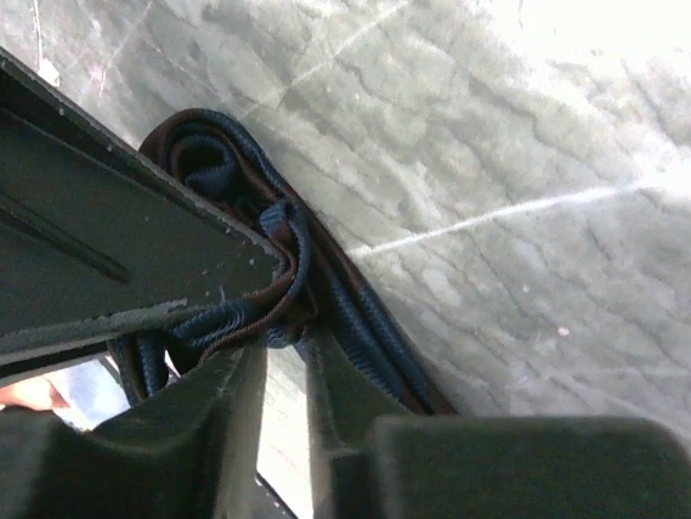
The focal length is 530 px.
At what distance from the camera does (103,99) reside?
16.9 cm

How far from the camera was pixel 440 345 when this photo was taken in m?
0.126

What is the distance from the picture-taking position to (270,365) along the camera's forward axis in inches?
7.69

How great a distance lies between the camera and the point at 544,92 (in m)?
0.080

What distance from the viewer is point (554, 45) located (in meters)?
0.075

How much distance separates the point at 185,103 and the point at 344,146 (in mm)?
55

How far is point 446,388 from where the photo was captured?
0.132 metres

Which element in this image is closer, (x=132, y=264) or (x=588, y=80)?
(x=588, y=80)

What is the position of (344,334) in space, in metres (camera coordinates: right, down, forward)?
(-0.001, 0.019, 0.134)

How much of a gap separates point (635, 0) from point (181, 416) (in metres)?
0.082

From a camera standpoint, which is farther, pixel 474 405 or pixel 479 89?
pixel 474 405

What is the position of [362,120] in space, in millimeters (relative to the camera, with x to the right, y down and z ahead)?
(3, -27, 105)

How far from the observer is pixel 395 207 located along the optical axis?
11.1 cm

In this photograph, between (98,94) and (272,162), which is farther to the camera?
(98,94)

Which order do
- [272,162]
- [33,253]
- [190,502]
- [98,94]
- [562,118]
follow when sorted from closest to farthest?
[190,502], [562,118], [33,253], [272,162], [98,94]

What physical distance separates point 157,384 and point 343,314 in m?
0.048

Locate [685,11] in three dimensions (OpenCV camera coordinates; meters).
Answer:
(0.040, -0.029, 0.065)

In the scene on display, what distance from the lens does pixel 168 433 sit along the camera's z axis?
69mm

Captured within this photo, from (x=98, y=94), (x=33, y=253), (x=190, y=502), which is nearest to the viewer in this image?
(x=190, y=502)

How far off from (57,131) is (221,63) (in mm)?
40

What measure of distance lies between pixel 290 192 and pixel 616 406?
0.082 meters

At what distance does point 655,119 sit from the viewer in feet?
0.239

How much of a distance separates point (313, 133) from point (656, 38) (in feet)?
0.215
